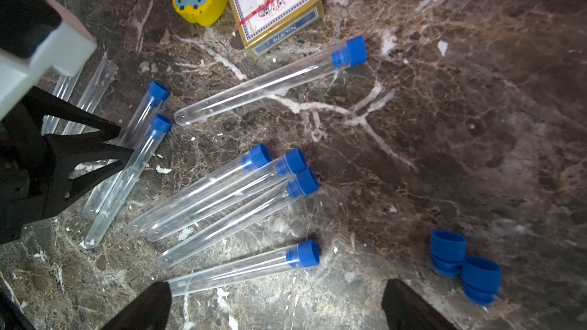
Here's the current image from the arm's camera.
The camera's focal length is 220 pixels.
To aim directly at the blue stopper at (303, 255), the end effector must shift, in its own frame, down.
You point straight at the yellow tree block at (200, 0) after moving 2 in left and 5 in up.
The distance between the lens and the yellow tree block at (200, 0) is 7 in.
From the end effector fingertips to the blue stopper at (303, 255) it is 2 in.
